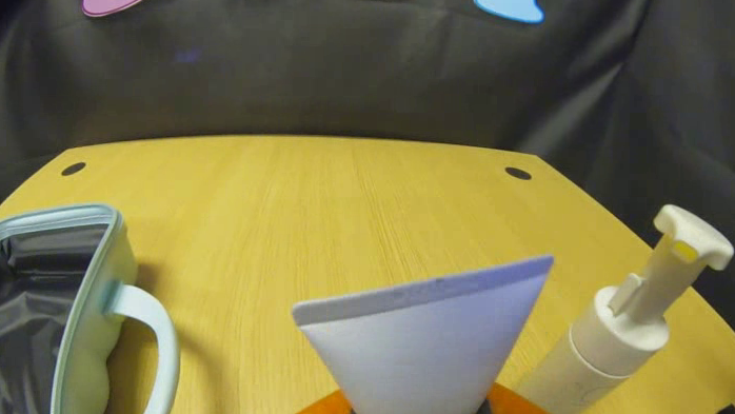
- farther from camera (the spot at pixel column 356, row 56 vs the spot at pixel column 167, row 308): The spot at pixel column 356, row 56.
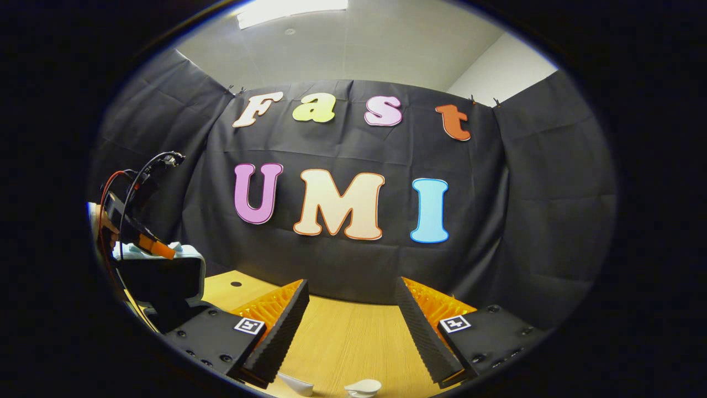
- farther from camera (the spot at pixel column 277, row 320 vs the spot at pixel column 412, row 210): The spot at pixel column 412, row 210.
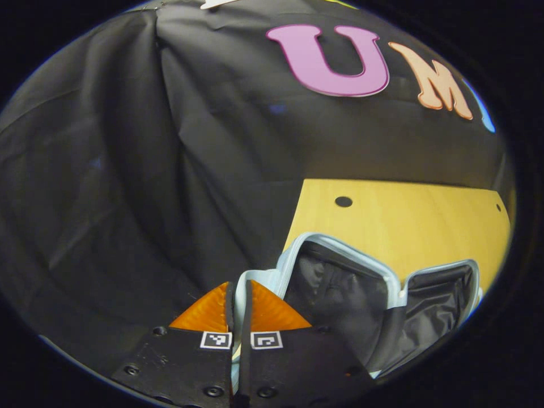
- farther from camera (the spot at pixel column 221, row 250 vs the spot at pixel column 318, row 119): The spot at pixel column 221, row 250.
